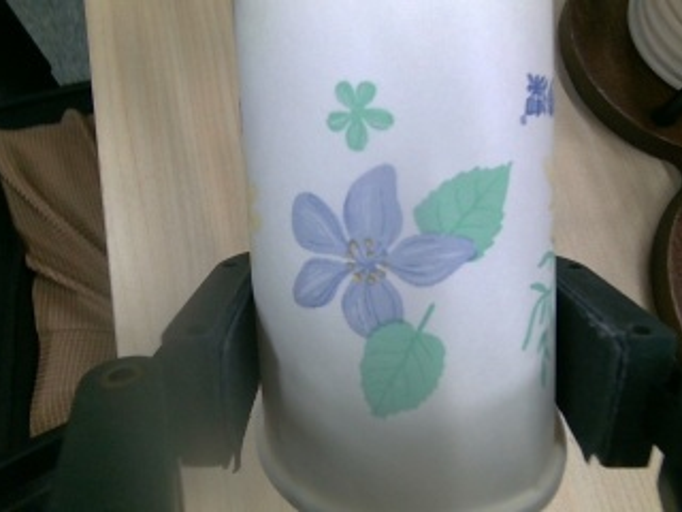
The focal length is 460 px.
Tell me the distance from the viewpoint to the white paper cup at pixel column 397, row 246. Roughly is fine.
2 in, roughly.
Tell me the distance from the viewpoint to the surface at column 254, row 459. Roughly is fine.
6 in, roughly.
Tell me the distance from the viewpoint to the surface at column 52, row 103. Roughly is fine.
15 in, roughly.
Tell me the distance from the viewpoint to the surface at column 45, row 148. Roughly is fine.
11 in, roughly.
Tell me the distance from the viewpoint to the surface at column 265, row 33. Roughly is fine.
2 in, roughly.
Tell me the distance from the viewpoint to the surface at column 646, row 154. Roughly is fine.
7 in, roughly.
